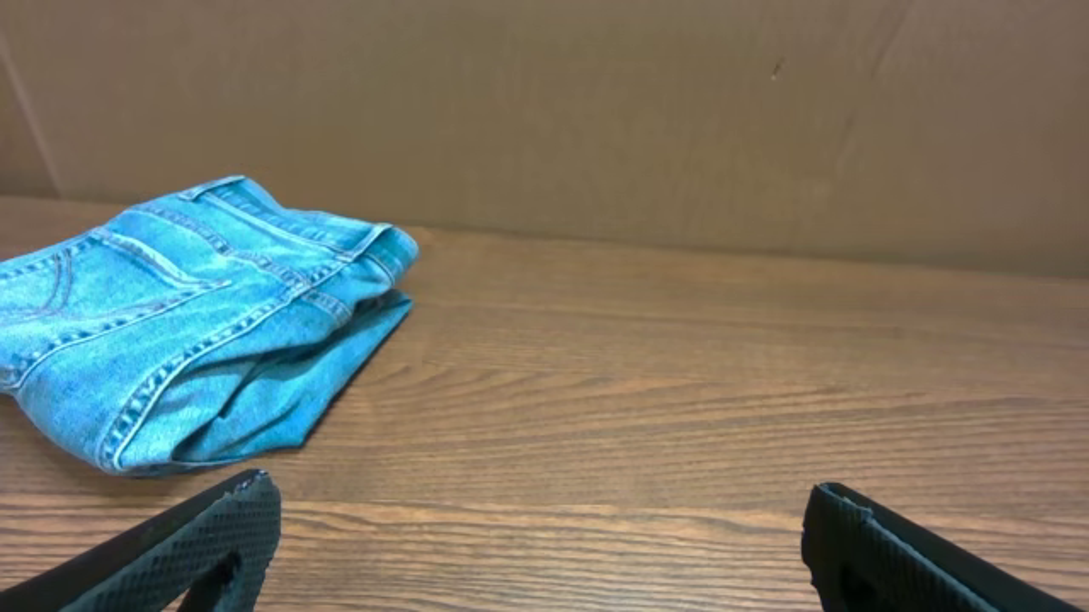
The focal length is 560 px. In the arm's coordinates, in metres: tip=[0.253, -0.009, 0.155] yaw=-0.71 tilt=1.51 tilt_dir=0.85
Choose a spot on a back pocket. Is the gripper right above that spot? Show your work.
Back pocket: pixel (99, 281)
Spot straight below the gripper: below the picture
Gap right in the picture ~ -0.273 m
Gap up in the picture ~ 0.248 m
Picture right, in the arm's axes = (cos(yaw), sin(yaw)) = (cos(-0.71), sin(-0.71)) = (0.758, -0.652)
Picture up, in the arm's axes = (-sin(yaw), cos(yaw)) = (0.652, 0.758)
Move = gap right * picture right + gap up * picture up = -0.273 * (0.758, -0.652) + 0.248 * (0.652, 0.758) = (-0.045, 0.366) m
Goal = tip + move = (0.253, -0.009) + (-0.045, 0.366) = (0.208, 0.357) m
Length of the move = sqrt((-0.045)**2 + 0.366**2) = 0.369 m
Lined up (within 0.02 m)? 0.369 >= 0.02, so no
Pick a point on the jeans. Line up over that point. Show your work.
Jeans: pixel (194, 322)
Spot straight below the gripper: below the picture
Gap right in the picture ~ -0.184 m
Gap up in the picture ~ 0.198 m
Picture right, in the arm's axes = (cos(yaw), sin(yaw)) = (cos(-0.71), sin(-0.71)) = (0.758, -0.652)
Picture up, in the arm's axes = (-sin(yaw), cos(yaw)) = (0.652, 0.758)
Move = gap right * picture right + gap up * picture up = -0.184 * (0.758, -0.652) + 0.198 * (0.652, 0.758) = (-0.010, 0.270) m
Goal = tip + move = (0.253, -0.009) + (-0.010, 0.270) = (0.243, 0.261) m
Length of the move = sqrt((-0.010)**2 + 0.270**2) = 0.270 m
Lined up to begin with (within 0.02 m)? 0.270 >= 0.02, so no
